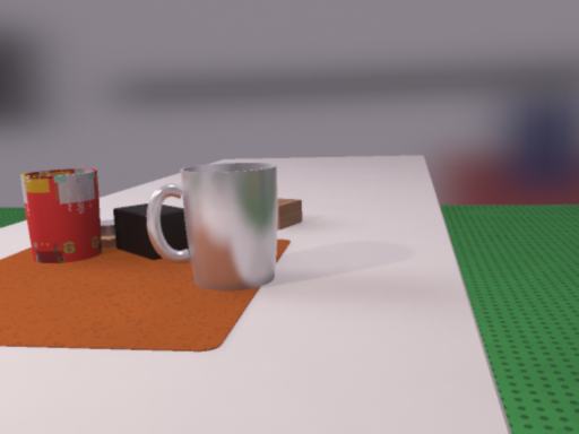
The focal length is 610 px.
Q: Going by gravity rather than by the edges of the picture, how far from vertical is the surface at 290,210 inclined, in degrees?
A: Around 1°.
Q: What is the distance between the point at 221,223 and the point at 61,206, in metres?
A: Around 0.19 metres.
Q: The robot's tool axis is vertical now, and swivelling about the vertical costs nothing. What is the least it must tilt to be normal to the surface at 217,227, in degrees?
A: Around 87°.
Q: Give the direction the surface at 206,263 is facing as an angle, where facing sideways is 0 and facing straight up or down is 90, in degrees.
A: Around 6°.
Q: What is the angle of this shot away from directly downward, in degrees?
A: Around 80°.
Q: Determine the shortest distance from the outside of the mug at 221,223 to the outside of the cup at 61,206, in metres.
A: Around 0.12 metres.
